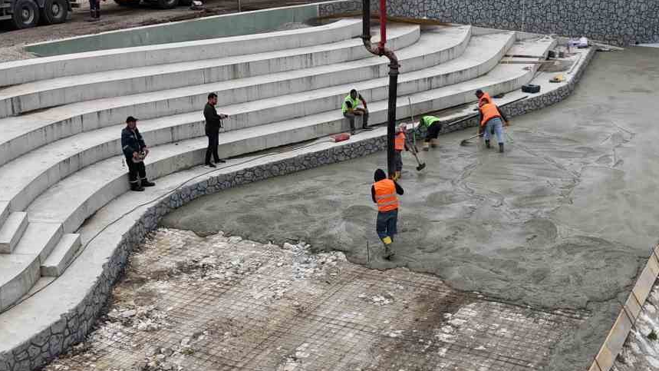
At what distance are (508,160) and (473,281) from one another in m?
5.22

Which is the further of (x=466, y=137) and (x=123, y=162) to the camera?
(x=466, y=137)

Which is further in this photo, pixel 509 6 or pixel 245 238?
pixel 509 6

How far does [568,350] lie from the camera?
8.72 metres

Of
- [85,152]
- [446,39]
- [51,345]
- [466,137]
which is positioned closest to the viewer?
[51,345]

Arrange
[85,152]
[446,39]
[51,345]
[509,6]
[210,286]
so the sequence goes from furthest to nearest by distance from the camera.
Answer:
[509,6]
[446,39]
[85,152]
[210,286]
[51,345]

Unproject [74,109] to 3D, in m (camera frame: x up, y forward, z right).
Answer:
(1.33, 14.66, -4.39)

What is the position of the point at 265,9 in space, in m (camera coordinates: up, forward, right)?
(4.63, 21.74, -1.66)

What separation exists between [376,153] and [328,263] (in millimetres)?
5046

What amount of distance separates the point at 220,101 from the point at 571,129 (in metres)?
7.24

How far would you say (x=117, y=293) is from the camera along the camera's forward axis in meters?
10.5

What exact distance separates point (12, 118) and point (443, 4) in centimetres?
1525

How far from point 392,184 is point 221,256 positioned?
2547 mm

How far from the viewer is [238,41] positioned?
17.7 metres

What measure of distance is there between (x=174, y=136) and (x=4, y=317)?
6077 mm

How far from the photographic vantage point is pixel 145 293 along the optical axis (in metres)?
10.4

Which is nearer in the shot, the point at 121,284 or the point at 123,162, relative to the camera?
the point at 121,284

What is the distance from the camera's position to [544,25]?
89.1 ft

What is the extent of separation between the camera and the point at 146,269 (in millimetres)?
11100

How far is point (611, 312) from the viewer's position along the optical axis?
946 cm

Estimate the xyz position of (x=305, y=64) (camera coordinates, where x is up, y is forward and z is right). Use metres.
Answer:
(2.62, 17.90, -0.50)

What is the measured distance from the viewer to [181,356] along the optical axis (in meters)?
9.02

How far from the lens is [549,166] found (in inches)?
575
